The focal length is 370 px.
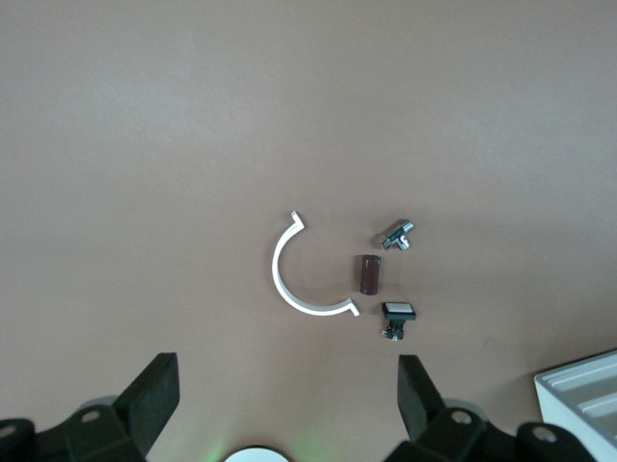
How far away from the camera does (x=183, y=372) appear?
0.65 metres

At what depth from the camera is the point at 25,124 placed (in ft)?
1.81

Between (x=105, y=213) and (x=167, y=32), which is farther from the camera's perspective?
(x=105, y=213)

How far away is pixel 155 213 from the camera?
587mm

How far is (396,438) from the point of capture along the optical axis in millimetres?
690

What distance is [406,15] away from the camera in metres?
0.54

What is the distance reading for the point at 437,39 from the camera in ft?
1.81

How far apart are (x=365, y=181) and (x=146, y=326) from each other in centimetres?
43.7

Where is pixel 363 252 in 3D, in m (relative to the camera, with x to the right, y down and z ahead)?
(0.086, 0.029, 0.612)

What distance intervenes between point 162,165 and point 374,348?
463 mm

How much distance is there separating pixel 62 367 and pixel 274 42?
2.088 feet

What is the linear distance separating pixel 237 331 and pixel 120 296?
0.661ft

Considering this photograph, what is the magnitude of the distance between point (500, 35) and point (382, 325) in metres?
0.49

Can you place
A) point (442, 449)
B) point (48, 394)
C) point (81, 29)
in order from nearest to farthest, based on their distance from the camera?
point (442, 449) < point (81, 29) < point (48, 394)

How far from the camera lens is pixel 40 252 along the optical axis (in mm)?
591

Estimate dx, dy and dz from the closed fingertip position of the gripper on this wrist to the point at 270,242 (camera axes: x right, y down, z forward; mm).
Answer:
(-56, -51, 439)

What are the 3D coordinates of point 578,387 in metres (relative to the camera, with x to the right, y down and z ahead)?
(0.467, 0.266, 0.647)

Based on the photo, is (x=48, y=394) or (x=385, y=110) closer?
(x=385, y=110)

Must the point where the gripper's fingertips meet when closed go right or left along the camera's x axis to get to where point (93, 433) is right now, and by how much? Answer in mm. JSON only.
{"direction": "left", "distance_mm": 49}

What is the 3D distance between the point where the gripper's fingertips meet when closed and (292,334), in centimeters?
48.6

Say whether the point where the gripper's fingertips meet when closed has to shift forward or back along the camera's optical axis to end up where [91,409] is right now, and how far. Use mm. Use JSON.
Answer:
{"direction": "back", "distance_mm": 50}

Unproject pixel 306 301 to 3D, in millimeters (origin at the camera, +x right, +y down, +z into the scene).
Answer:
(-9, 112, 626)

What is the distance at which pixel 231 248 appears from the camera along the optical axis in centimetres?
60.3

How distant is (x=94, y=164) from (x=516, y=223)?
26.69 inches

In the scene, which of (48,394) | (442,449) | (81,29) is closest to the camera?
(442,449)

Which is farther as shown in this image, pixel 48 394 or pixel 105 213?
pixel 48 394

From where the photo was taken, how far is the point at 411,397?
0.13 metres
